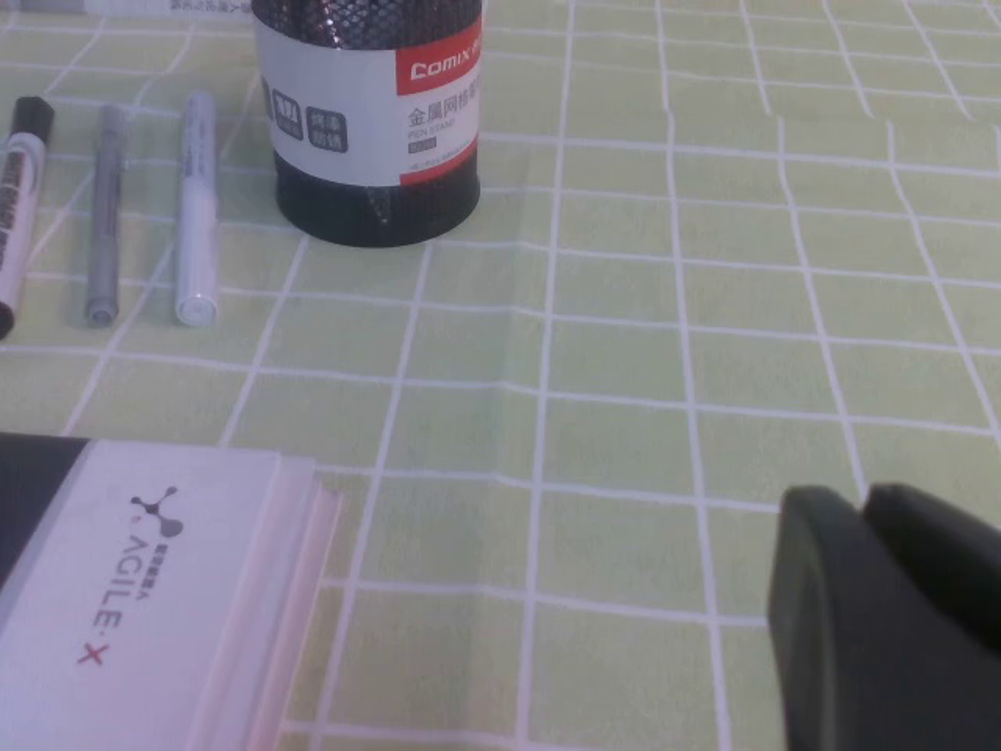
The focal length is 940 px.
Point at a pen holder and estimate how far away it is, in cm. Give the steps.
Location: (371, 127)
Endpoints: (269, 124), (479, 124)
Size in the image = 479 - 269 = 210 px
Real size ≈ 7.7 cm
Depth = focal length · real size / size in the image = 940 · 7.7 / 210 = 34.5 cm
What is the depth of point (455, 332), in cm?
32.6
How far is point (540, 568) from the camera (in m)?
0.256
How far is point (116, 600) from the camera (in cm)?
22.9
